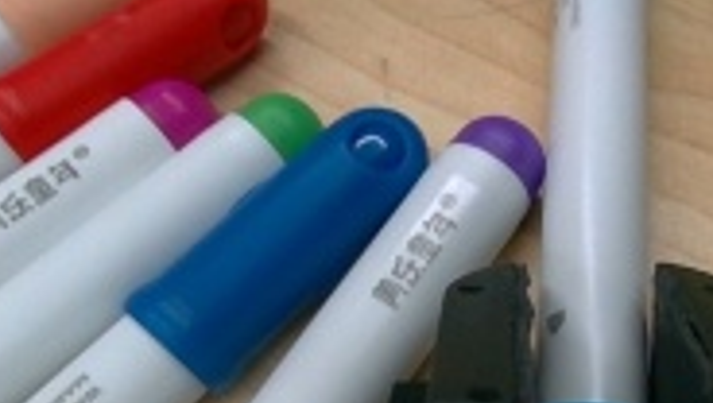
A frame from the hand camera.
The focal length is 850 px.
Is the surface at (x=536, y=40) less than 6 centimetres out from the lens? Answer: no
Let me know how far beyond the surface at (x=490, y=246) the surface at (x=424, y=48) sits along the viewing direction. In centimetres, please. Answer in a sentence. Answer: The surface at (x=424, y=48) is more remote from the camera than the surface at (x=490, y=246) by 4.0 centimetres.
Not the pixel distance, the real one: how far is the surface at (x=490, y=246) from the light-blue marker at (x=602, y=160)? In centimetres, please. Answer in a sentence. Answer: A string stretched from the surface at (x=490, y=246) to the light-blue marker at (x=602, y=160) would measure 2.1 centimetres.
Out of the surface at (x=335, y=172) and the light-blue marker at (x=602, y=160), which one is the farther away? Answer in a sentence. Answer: Seen from the camera, of the surface at (x=335, y=172) and the light-blue marker at (x=602, y=160) the further one is the surface at (x=335, y=172).
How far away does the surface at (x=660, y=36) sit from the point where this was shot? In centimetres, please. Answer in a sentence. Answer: The surface at (x=660, y=36) lies at roughly 14.4 centimetres from the camera.
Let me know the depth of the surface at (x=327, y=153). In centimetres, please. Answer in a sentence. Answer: From where the picture was taken, the surface at (x=327, y=153) is about 12.8 centimetres away.
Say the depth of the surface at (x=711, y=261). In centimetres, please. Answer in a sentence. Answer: Measured from the camera, the surface at (x=711, y=261) is 11.8 centimetres away.
